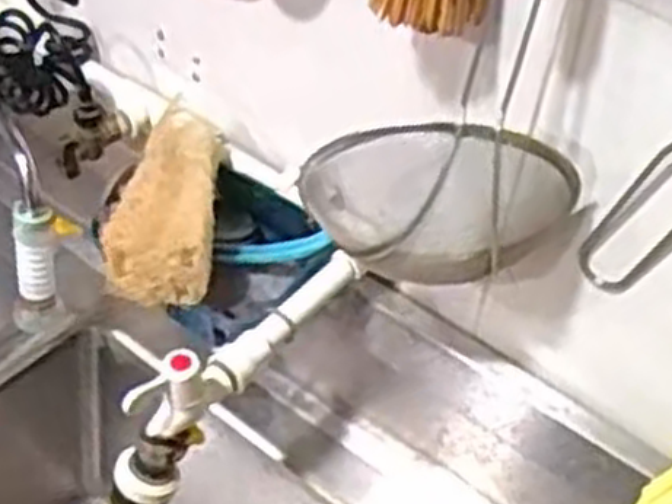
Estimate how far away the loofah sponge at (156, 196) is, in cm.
87.8
